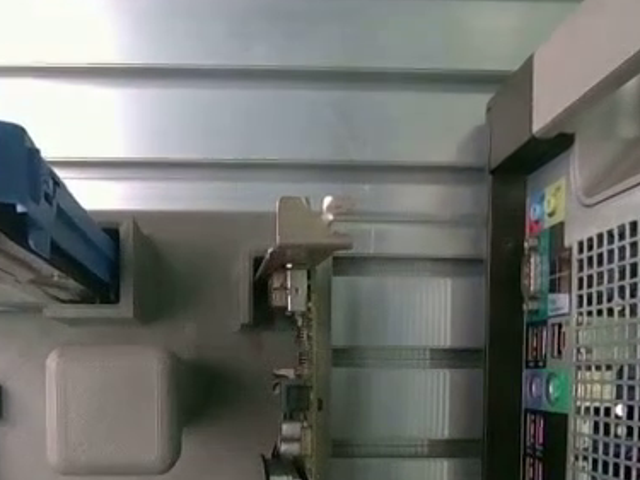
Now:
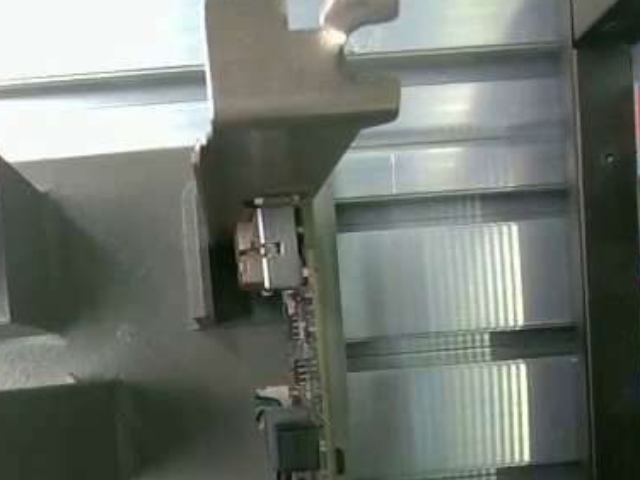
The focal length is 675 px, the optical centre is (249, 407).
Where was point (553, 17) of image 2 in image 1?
[484, 148]
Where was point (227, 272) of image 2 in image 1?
[263, 297]
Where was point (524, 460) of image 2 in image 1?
[445, 435]
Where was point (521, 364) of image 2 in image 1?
[446, 371]
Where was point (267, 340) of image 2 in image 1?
[281, 341]
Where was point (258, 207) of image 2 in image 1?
[288, 269]
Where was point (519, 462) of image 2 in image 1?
[441, 436]
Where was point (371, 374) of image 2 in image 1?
[347, 370]
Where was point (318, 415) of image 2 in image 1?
[310, 382]
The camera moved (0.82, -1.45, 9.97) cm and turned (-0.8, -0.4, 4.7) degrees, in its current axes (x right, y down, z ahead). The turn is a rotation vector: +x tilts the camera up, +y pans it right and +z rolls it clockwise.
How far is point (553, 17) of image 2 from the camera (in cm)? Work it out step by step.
Match in image 1: (484, 148)
Lens distortion: small
Corrected for the turn = (484, 148) rotated by (0.8, 0.4, -4.7) degrees = (468, 118)
Disparity in y = 118 - 17 = 101 px
Pixels from centre = 118 - 407 = -289 px
Depth = (focal length * move down - pixels from centre * move ahead) / disparity = (675 * (-1.45) - (-289) * 9.97) / 101 = (-978.75 - (-2881.33)) / 101 = 1902.58 / 101 = 18.8 cm
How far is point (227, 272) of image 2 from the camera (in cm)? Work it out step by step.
Match in image 1: (263, 297)
Lens distortion: small
Corrected for the turn = (263, 297) rotated by (0.8, 0.4, -4.7) degrees = (258, 286)
Disparity in x = 258 - 227 = 31 px
Pixels from centre = 258 - 249 = 9 px
Depth = (focal length * move right - pixels from centre * move ahead) / disparity = (675 * 0.82 - 9 * 9.97) / 31 = (553.5 - 89.73) / 31 = 463.77 / 31 = 15.0 cm
